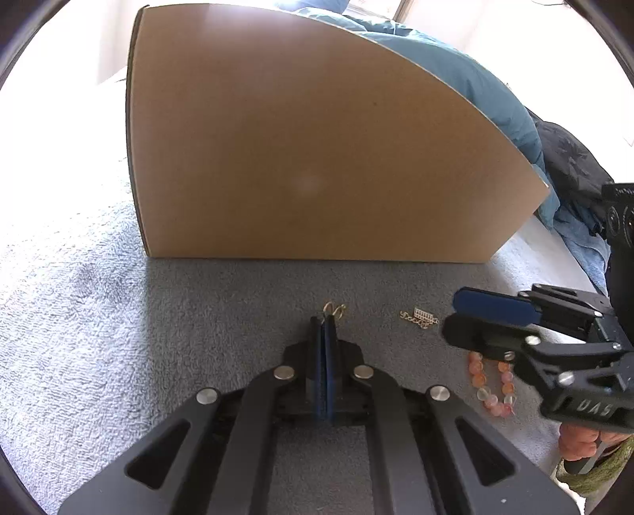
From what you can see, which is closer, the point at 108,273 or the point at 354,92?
the point at 354,92

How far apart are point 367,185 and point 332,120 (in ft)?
0.12

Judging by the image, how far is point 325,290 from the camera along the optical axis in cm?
12.9

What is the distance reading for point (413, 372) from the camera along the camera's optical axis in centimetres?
11.3

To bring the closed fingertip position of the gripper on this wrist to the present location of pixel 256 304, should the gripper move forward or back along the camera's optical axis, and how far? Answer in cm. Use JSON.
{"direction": "back", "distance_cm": 2.0}

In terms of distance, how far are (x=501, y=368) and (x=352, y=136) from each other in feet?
0.58

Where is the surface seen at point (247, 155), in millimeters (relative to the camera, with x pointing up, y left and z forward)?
(39, 25, 76)

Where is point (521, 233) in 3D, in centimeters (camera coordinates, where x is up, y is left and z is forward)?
(6.5, -40.2, 35.3)

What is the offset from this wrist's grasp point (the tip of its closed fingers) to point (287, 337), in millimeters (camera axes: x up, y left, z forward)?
(3, 13, -25)

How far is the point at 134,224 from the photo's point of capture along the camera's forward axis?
4.34 inches

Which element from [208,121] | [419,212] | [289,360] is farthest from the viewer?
[419,212]

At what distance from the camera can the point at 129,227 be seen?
10.8cm

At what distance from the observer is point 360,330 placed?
4.73 inches

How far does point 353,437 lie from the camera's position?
8.4cm

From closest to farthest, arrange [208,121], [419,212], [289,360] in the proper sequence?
[208,121], [289,360], [419,212]

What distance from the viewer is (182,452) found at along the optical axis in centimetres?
3.9

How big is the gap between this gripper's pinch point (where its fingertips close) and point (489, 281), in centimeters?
18.2

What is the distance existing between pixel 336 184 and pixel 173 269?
8.6cm

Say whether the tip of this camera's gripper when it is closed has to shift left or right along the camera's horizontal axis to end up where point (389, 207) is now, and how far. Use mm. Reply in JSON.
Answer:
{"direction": "right", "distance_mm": 36}

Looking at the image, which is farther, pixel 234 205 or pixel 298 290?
pixel 298 290

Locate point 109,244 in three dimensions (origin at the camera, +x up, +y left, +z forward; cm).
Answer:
(1.2, 11.4, 9.6)

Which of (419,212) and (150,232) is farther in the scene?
(419,212)

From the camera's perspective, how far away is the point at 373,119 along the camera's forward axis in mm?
74

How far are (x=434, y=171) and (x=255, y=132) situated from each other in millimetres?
81

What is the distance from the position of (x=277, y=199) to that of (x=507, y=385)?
188 mm

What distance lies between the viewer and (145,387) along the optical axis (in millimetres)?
69

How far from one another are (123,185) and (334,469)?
0.20m
